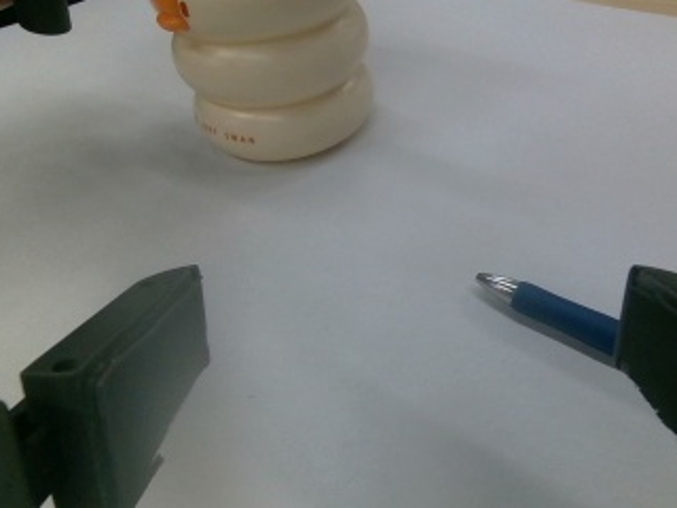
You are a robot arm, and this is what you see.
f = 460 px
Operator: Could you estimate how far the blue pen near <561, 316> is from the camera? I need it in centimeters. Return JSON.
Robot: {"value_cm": 15.4}
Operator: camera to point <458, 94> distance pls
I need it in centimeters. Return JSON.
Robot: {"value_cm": 28.0}
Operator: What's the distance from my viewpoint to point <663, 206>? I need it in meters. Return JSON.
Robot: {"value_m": 0.193}
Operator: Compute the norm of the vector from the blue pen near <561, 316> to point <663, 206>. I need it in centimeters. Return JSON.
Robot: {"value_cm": 8.8}
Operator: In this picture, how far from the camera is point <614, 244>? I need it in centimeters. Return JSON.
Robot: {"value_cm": 18.2}
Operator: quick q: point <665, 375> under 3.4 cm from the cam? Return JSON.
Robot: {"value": false}
